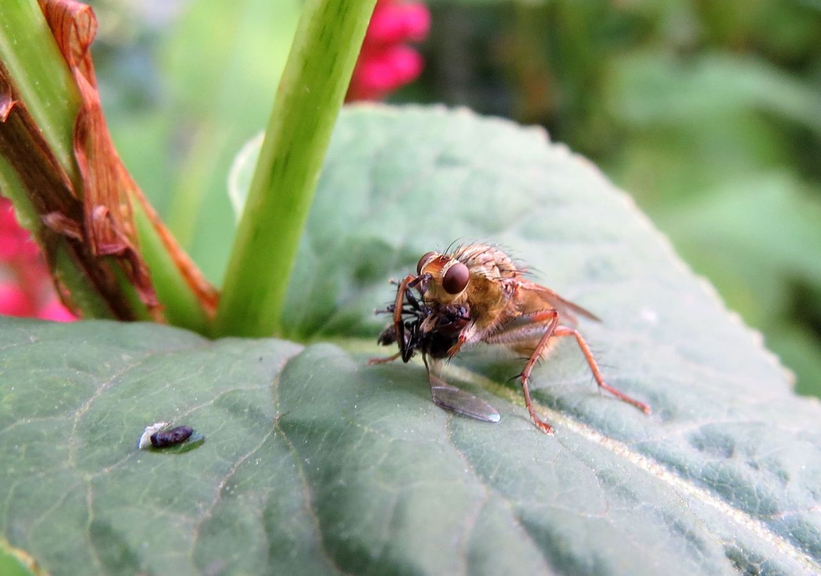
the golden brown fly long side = 0.4 inches
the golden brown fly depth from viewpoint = 1.6 inches
